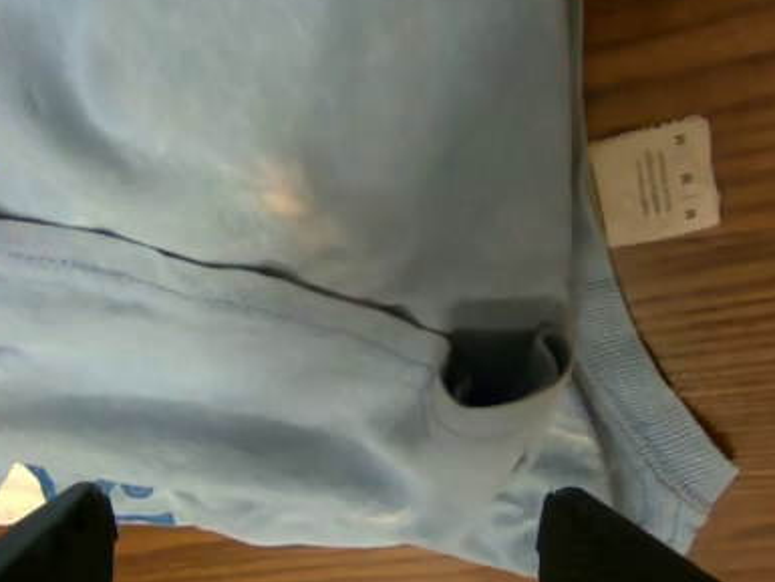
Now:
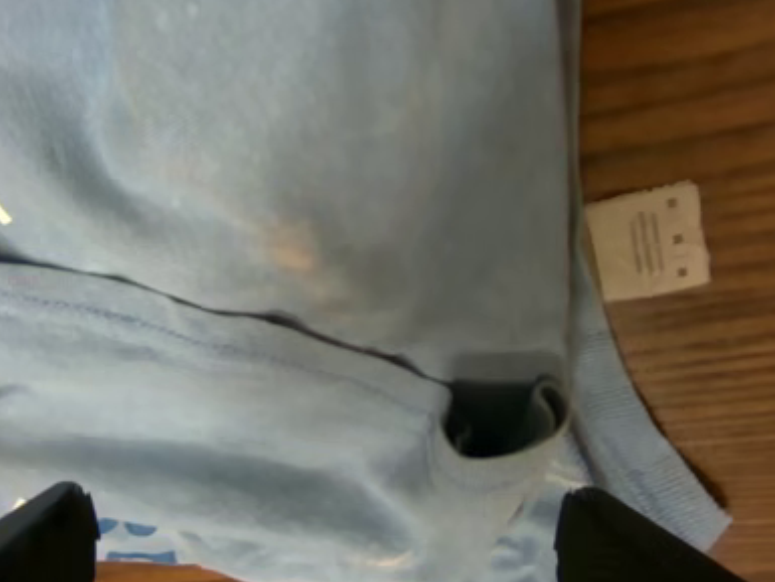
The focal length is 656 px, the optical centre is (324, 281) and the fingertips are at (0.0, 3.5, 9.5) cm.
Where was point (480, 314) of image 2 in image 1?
[479, 261]
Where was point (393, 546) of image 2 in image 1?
[392, 503]
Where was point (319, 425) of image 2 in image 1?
[315, 380]
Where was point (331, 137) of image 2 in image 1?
[320, 71]
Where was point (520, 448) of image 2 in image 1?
[521, 397]
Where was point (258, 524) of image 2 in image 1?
[256, 483]
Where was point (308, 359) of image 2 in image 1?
[304, 312]
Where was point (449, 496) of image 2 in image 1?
[449, 449]
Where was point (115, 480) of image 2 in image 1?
[109, 442]
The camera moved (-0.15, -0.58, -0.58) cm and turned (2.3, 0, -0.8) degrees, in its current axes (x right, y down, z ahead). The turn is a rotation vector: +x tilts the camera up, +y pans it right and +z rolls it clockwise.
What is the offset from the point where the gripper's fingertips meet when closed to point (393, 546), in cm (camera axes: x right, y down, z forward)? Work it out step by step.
Match in image 1: (392, 503)
Lens distortion: small
With the camera's turn undone = (392, 503) rotated by (-2.3, 0, 0.8) degrees = (390, 534)
Disparity in y = 534 - 546 = -12 px
Pixels from centre = 534 - 281 = 253 px
Depth = (focal length * move down - pixels from centre * move ahead) / disparity = (656 * (-0.58) - 253 * (-0.58)) / (-12) = (-380.48 - (-146.74)) / (-12) = -233.74 / (-12) = 19.5 cm
Right of the camera = (x - centre x) * depth / focal length = (393 - 324) * 19.5 / 656 = 2.1 cm
Down from the camera = (y - centre y) * depth / focal length = (546 - 281) * 19.5 / 656 = 7.9 cm
Offset = (right, down, depth) - fingertips = (2.1, 7.9, 19.5) - (0.0, 3.5, 9.5) = (2.1, 4.4, 10.0) cm
Would the fingertips close on that exact spot? no
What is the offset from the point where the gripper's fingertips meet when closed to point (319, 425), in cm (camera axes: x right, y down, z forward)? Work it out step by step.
Match in image 1: (315, 380)
Lens distortion: small
With the camera's turn undone = (315, 380) rotated by (-2.3, 0, 0.8) degrees = (313, 407)
Disparity in y = 407 - 425 = -18 px
Pixels from centre = 407 - 281 = 126 px
Depth = (focal length * move down - pixels from centre * move ahead) / disparity = (656 * (-0.58) - 126 * (-0.58)) / (-18) = (-380.48 - (-73.08)) / (-18) = -307.4 / (-18) = 17.1 cm
Right of the camera = (x - centre x) * depth / focal length = (319 - 324) * 17.1 / 656 = -0.1 cm
Down from the camera = (y - centre y) * depth / focal length = (425 - 281) * 17.1 / 656 = 3.8 cm
Offset = (right, down, depth) - fingertips = (-0.1, 3.8, 17.1) - (0.0, 3.5, 9.5) = (-0.1, 0.3, 7.6) cm
Would the fingertips close on that exact spot? no
